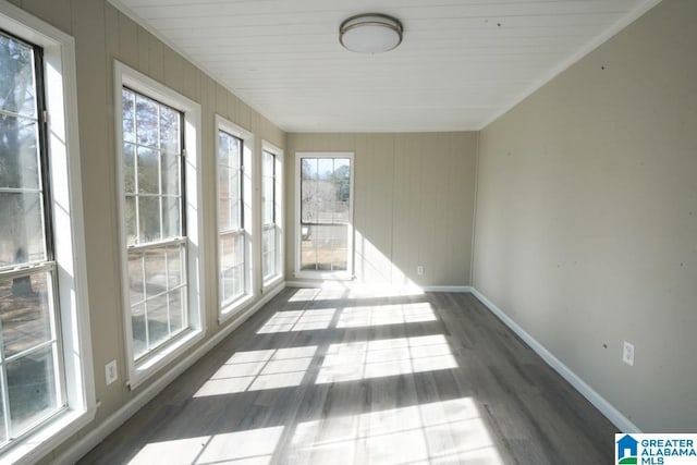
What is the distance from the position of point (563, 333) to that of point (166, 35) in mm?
3778

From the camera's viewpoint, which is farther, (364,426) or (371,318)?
(371,318)

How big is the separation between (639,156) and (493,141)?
2.50m

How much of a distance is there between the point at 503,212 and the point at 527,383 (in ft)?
6.76

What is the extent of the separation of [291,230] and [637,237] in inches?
169

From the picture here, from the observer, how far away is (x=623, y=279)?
1.96 m

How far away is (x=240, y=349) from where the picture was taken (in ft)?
9.70

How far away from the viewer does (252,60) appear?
260 centimetres

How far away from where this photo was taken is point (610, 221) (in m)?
2.07

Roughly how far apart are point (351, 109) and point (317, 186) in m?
1.59

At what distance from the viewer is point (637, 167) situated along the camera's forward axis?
6.11ft

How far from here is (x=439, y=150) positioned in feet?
16.0

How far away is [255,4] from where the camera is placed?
6.16 ft

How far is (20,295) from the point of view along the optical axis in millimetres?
1442

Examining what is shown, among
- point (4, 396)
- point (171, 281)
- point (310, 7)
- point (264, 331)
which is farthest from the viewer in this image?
point (264, 331)

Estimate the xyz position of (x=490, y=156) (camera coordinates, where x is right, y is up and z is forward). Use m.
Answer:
(1.96, 1.05, 4.32)

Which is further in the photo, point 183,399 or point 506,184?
point 506,184

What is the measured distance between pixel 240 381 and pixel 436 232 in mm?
3567

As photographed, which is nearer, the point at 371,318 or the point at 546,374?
the point at 546,374

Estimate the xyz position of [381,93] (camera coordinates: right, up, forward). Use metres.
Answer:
(0.35, 1.46, 3.28)

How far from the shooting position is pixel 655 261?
1.74 m

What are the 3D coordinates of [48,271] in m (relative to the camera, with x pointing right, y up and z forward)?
(-1.50, -0.20, 1.57)

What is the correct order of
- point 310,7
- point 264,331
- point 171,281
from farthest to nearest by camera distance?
1. point 264,331
2. point 171,281
3. point 310,7
